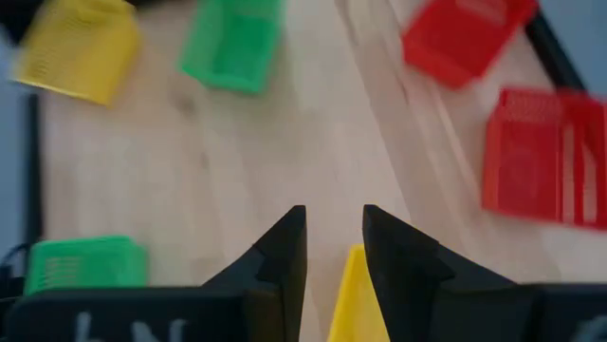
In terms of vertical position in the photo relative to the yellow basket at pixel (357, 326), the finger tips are further up.
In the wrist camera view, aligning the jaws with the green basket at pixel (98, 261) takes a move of 278 mm to the left and 195 mm down.
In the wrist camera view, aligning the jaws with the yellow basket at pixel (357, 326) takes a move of 52 mm to the right and 240 mm down.
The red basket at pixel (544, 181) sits 382 mm from the camera.
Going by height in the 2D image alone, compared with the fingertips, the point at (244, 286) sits lower.
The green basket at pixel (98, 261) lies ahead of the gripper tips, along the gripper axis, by 232 mm.
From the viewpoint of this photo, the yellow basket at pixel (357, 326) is 355 mm away.
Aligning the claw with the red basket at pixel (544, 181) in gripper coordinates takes 294 mm to the right and 93 mm down.
